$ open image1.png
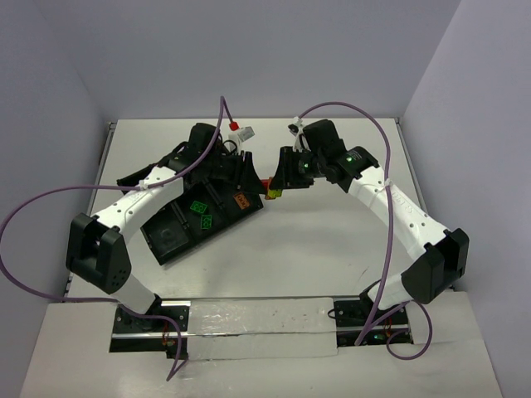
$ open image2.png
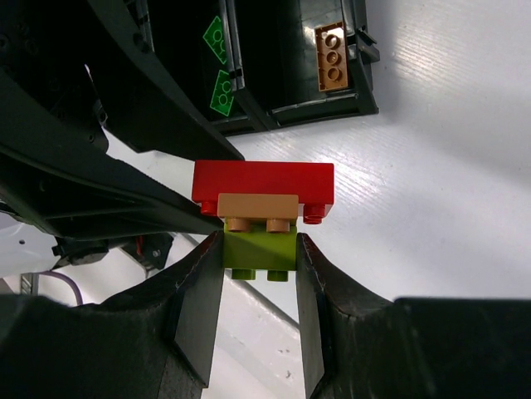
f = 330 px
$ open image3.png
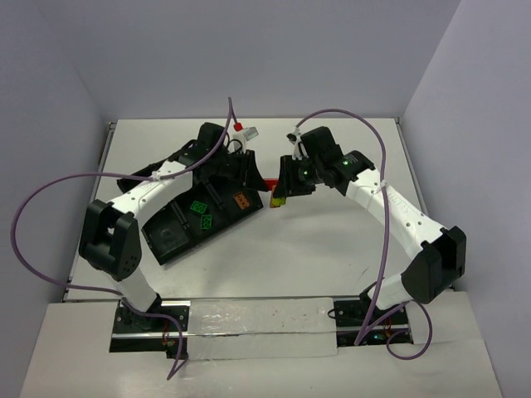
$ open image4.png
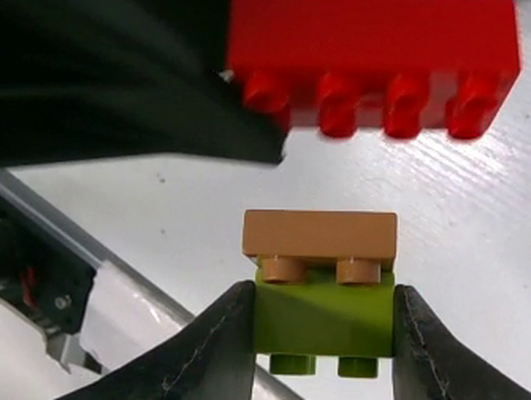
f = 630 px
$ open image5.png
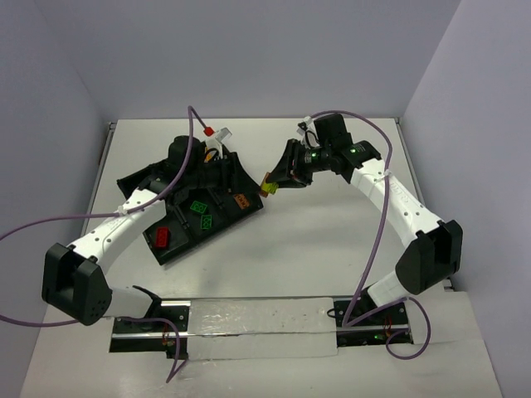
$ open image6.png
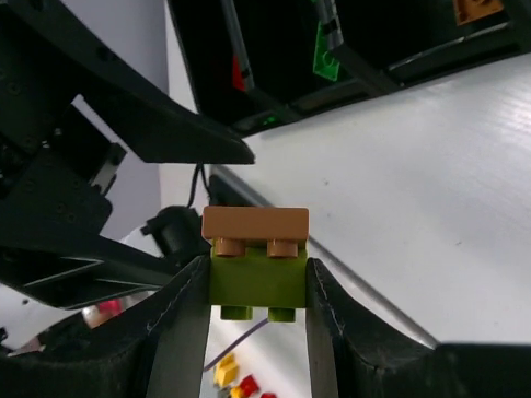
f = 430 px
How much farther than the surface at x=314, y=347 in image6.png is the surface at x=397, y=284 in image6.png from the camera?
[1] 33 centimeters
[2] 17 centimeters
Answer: 1
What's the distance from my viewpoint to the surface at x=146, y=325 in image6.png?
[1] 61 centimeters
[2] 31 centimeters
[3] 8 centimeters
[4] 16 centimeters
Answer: 3
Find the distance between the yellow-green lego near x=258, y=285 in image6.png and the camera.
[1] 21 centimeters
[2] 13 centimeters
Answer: 2
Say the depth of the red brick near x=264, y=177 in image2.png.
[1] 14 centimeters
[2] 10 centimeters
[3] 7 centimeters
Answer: 1
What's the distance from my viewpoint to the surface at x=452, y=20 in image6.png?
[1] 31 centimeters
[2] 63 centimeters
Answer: 1
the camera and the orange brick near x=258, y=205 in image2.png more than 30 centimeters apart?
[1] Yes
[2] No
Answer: 2
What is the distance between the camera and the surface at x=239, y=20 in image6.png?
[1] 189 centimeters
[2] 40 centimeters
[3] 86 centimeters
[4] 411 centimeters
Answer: 2
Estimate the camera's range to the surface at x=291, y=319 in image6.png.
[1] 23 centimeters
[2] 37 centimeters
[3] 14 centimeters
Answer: 3
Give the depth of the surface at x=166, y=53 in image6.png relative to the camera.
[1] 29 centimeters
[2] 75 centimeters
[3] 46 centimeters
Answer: 2
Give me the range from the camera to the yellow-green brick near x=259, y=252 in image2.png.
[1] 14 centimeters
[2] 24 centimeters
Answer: 1
